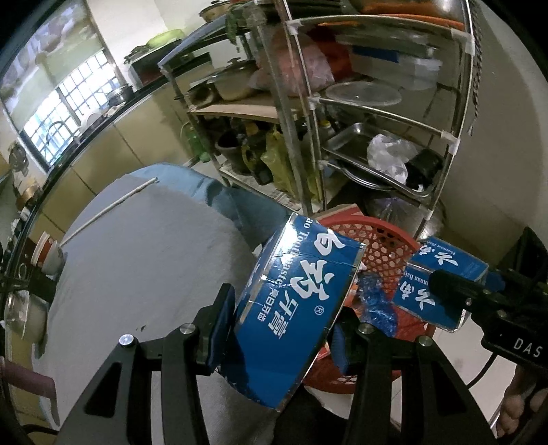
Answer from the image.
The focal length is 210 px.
Operator: Which has the lower depth value, the spot at pixel 271,69 or the spot at pixel 222,355? Format: JSON
Robot: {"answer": "spot at pixel 222,355"}
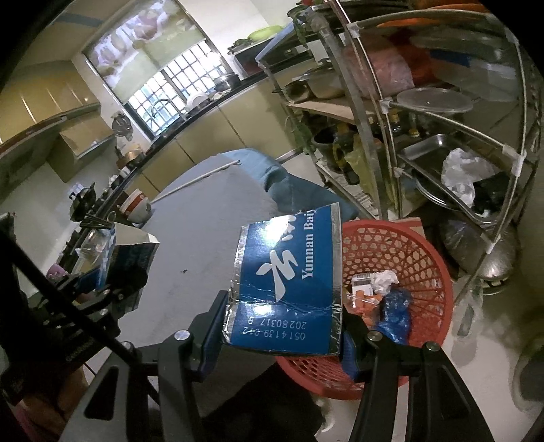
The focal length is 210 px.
Operator: Which has the lower depth value, the spot at pixel 367,83 or the spot at pixel 435,322? Format: JSON
Robot: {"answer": "spot at pixel 435,322"}
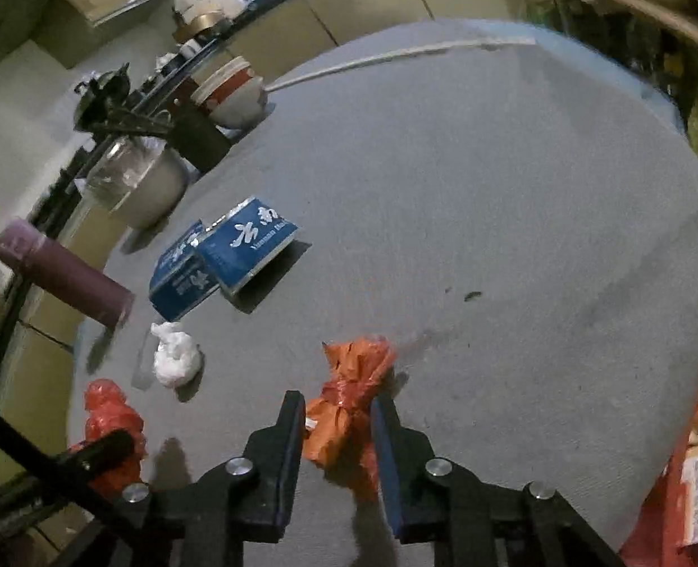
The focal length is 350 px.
Operator: Which has the lower depth value, the spot at pixel 129,355 or the spot at pixel 146,463? Format: JSON
Robot: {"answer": "spot at pixel 146,463"}
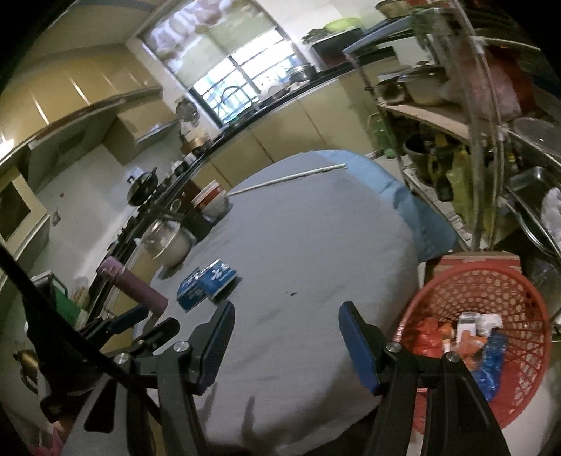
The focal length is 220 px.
Operator: Which has the lower depth value, the spot at pixel 293,127 or the spot at pixel 143,226? Format: JSON
Robot: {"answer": "spot at pixel 143,226"}
